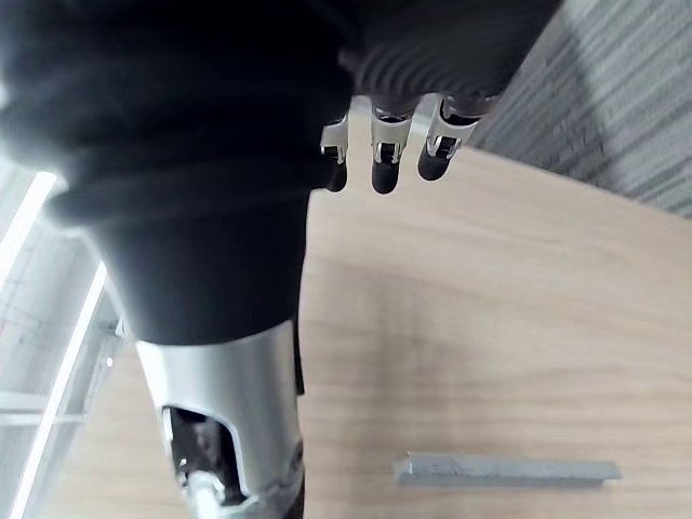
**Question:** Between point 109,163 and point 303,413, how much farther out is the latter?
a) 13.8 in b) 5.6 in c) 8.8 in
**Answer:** c

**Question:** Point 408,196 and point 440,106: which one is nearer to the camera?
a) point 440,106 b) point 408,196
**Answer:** a

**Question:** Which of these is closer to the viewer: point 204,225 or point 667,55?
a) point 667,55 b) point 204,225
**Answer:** b

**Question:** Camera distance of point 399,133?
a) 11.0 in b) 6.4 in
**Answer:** b

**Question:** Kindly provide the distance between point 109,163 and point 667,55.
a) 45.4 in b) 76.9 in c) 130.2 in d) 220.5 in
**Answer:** a

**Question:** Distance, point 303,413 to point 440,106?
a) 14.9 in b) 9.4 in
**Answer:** b

